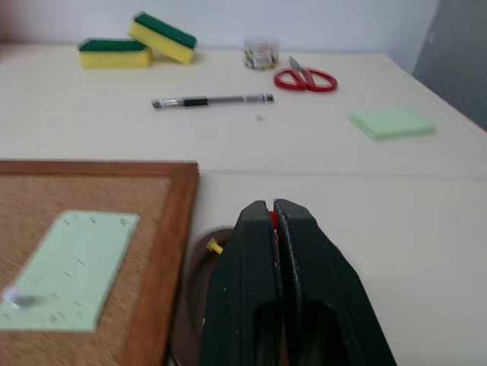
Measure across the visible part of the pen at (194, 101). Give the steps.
Physical size ≈ 15.0 cm
Opposite edges: (152, 104), (273, 97)
Size in pixels = √((273 − 152)² + (104 − 97)²) = 121 px
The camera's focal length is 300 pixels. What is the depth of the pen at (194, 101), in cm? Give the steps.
Depth = focal length × physical size / size in pixels = 300 × 15.0 / 121 = 37.2 cm
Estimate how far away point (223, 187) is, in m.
0.238
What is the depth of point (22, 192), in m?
0.211
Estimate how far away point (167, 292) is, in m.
0.151
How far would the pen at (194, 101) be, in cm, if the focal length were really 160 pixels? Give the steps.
Depth = focal length × physical size / size in pixels = 160 × 15.0 / 121 = 19.8 cm
